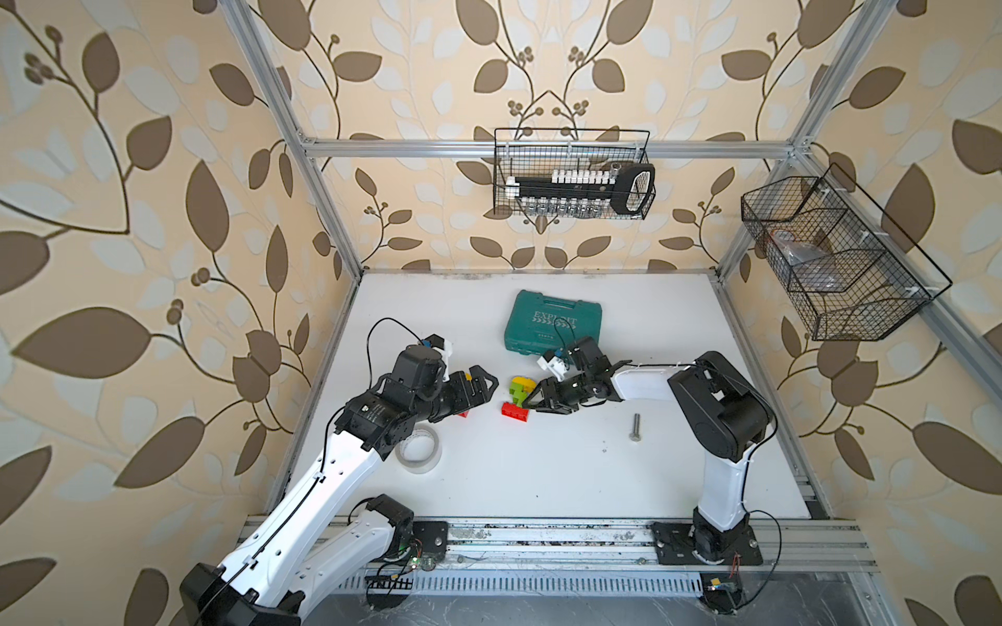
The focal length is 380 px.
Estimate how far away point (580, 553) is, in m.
0.747
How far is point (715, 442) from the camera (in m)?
0.523
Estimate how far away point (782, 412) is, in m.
0.981
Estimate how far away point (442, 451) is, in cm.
87.8
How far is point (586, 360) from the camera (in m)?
0.805
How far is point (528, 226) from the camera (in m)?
1.130
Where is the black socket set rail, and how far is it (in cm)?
(628, 188), 85.0 cm
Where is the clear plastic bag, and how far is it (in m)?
(813, 266), 0.710 m
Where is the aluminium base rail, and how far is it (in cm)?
(476, 545), 76.6 cm
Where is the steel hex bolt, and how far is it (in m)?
(635, 435), 0.881 m
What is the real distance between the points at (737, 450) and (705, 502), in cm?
18.8
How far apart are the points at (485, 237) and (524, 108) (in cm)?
39.0
